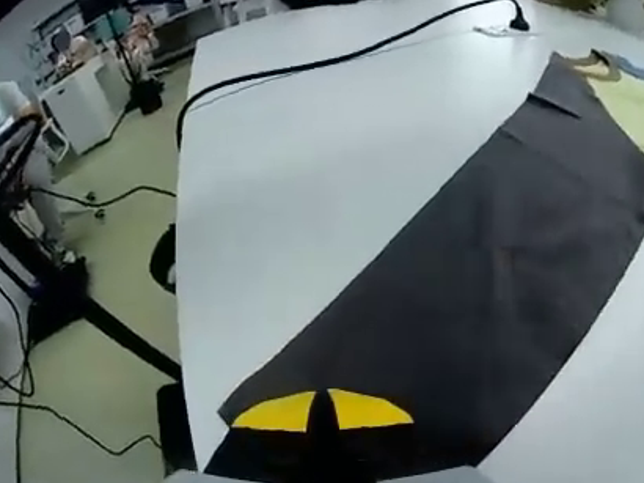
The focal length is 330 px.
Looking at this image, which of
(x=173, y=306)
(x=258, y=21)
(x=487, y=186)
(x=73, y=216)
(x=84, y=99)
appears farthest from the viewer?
(x=84, y=99)

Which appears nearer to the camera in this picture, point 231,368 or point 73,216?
point 231,368

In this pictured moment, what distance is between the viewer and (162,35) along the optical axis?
365.6cm

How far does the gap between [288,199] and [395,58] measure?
0.830ft

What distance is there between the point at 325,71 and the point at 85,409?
1389 millimetres

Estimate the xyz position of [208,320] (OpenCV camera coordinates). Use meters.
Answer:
(-0.058, 0.040, 0.157)

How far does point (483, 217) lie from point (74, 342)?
1640 millimetres

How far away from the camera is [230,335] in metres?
0.149

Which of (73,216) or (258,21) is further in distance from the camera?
(73,216)

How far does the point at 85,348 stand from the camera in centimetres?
111.5

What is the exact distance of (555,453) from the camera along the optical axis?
8.2cm

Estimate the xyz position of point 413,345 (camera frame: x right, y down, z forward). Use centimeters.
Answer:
(3.8, 4.2, 12.7)

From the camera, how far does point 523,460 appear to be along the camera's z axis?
85 millimetres

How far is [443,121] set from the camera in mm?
231

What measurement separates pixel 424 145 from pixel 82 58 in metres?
4.164

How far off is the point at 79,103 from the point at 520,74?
324.7 cm

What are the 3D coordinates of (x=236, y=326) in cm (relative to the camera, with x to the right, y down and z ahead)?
(-4.1, 4.1, 15.1)

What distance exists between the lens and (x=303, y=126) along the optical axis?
0.861 ft

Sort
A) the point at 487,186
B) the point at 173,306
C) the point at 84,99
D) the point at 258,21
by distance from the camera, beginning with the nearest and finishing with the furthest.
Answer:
the point at 487,186
the point at 258,21
the point at 173,306
the point at 84,99

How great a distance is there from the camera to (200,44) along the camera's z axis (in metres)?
0.689

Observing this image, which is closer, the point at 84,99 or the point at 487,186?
the point at 487,186

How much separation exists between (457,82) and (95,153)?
3294 millimetres

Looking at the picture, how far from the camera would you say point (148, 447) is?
819 mm
